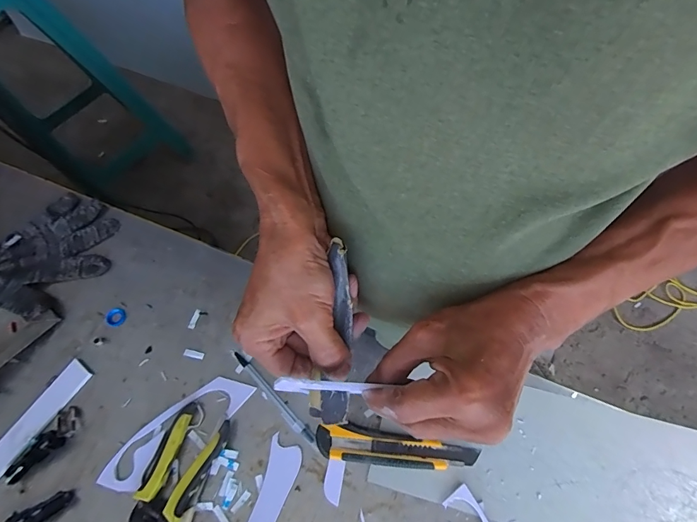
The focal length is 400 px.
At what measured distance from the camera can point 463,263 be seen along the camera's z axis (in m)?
0.26

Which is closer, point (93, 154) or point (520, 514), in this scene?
point (520, 514)

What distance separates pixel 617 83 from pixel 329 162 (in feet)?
0.56

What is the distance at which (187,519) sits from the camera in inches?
16.56

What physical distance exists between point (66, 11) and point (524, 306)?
5.140ft

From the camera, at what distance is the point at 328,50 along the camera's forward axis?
19.4cm

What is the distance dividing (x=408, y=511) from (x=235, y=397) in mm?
225

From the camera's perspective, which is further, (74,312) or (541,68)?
(74,312)

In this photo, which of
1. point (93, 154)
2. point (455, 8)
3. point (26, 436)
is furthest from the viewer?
point (93, 154)

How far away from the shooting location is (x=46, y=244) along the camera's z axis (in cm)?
56.9

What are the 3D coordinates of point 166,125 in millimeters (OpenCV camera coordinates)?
(-684, -518, 1576)

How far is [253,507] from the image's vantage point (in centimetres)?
42.3

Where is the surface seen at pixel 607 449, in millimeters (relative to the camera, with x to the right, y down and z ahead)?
(276, 200, 398)

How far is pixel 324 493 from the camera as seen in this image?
0.42 m

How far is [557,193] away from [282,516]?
0.41 meters

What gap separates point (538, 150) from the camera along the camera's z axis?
8.49 inches

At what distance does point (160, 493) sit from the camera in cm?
43.5

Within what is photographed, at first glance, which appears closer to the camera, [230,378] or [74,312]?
[230,378]

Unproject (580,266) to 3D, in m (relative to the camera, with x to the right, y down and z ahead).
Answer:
(0.159, 0.004, 0.257)

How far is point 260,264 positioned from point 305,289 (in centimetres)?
3.6

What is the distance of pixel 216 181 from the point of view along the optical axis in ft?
5.13

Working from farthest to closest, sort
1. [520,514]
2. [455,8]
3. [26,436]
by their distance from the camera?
[26,436] → [520,514] → [455,8]

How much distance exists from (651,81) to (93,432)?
591mm
